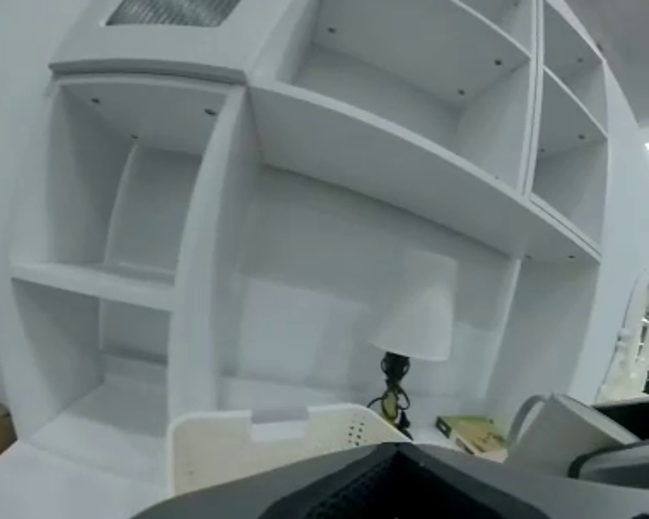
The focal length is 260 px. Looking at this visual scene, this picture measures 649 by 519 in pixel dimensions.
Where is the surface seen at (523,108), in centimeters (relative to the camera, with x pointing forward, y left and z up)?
(35.3, -32.2, 28.9)

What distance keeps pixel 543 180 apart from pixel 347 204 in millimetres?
559

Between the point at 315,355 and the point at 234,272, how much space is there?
9.41 inches

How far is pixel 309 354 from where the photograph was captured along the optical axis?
0.537 m

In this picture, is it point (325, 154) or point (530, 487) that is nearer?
point (530, 487)

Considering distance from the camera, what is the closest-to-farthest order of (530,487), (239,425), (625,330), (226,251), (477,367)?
(530,487) < (239,425) < (226,251) < (477,367) < (625,330)

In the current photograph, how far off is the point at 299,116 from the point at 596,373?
1.405 meters

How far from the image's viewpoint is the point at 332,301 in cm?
54.9

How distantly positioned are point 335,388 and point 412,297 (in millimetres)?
302

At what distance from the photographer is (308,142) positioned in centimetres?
39.6

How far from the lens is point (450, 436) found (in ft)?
1.530

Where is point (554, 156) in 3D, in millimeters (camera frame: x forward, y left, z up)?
(540, -605, 330)

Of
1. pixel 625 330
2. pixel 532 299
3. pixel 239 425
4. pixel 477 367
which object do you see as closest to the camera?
pixel 239 425

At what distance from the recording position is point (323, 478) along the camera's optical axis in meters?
0.066

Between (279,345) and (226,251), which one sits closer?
(226,251)

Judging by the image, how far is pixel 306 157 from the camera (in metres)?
0.454

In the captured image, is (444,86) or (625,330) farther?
(625,330)

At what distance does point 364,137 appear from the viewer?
1.106 ft

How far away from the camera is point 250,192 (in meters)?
0.493

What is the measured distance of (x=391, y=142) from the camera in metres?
0.326

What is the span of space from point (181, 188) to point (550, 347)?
0.859 meters

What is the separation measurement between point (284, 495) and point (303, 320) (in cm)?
49.0

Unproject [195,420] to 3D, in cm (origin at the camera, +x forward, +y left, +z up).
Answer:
(23.6, 14.5, -15.9)
